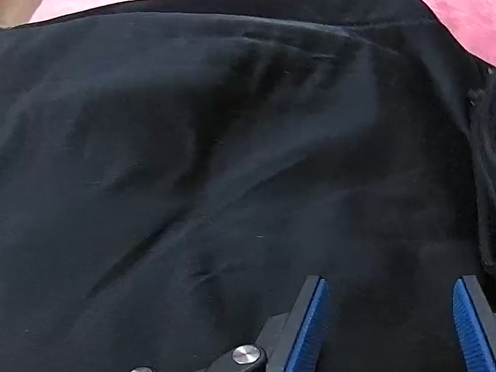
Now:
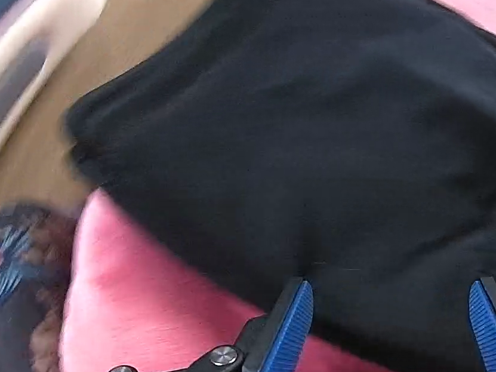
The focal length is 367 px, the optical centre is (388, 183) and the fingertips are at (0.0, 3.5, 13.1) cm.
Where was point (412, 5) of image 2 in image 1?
[77, 25]
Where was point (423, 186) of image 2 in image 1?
[93, 204]
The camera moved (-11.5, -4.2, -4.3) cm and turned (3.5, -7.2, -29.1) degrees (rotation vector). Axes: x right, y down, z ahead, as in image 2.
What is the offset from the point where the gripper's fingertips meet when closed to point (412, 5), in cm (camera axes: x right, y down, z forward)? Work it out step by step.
Same point in image 1: (77, 25)
Lens distortion: too large to triangulate
Depth ≈ 21.9 cm
Right of the camera ≈ 1.6 cm
Down from the camera ≈ -11.6 cm
From the fingertips = (right, down, depth) - fingertips = (1.6, -11.6, 21.9) - (0.0, 3.5, 13.1) = (1.6, -15.1, 8.8) cm
Between the fingers? no
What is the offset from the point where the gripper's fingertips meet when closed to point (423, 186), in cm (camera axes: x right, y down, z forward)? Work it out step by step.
Same point in image 1: (93, 204)
Lens distortion: too large to triangulate
Depth ≈ 18.0 cm
Right of the camera = (x - centre x) · depth / focal length = (423 - 388) · 18.0 / 367 = 1.7 cm
Down from the camera = (y - centre y) · depth / focal length = (186 - 183) · 18.0 / 367 = 0.1 cm
From the fingertips = (right, down, depth) - fingertips = (1.7, 0.1, 18.0) - (0.0, 3.5, 13.1) = (1.7, -3.4, 4.9) cm
Between the fingers? no
